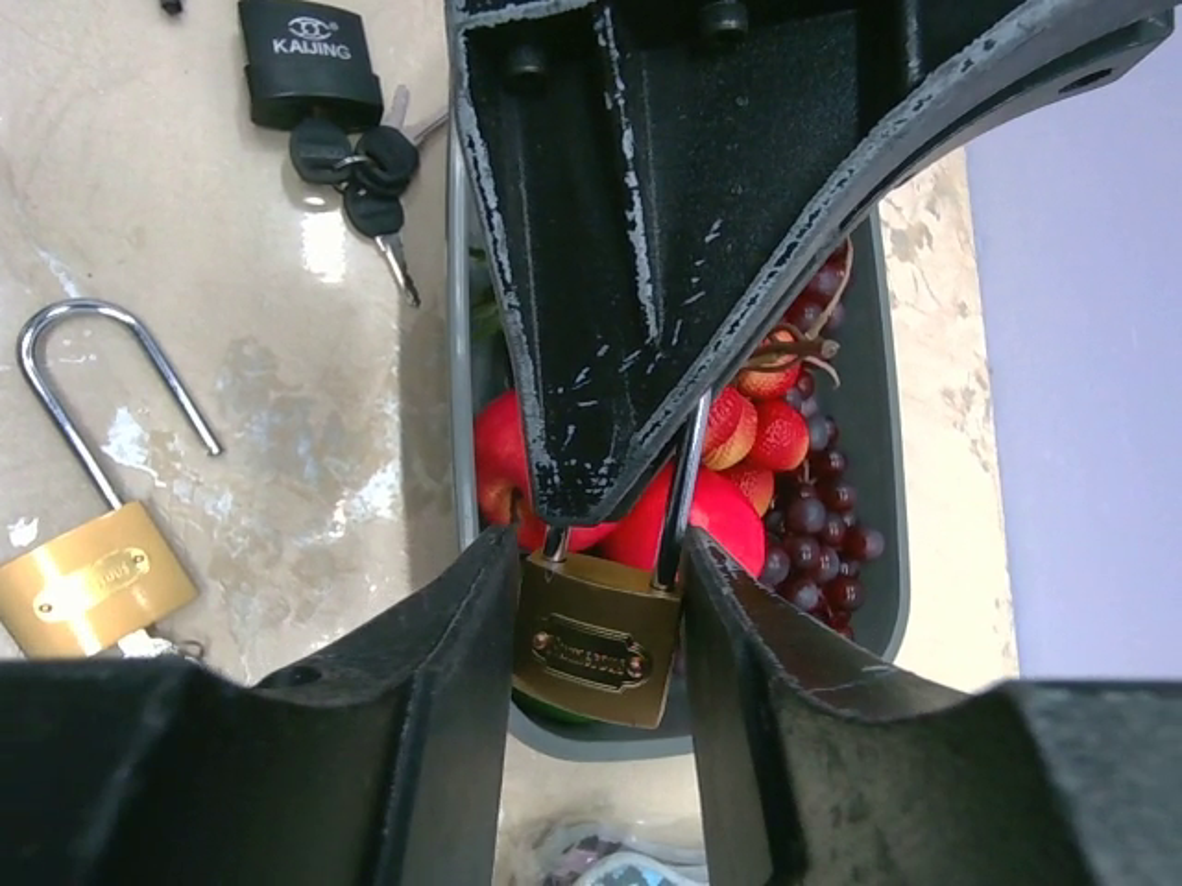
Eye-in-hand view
(1) Is the key at (318, 146) more than 1 cm in width? Write 1 for yes and 0 for no.
Solution: 1
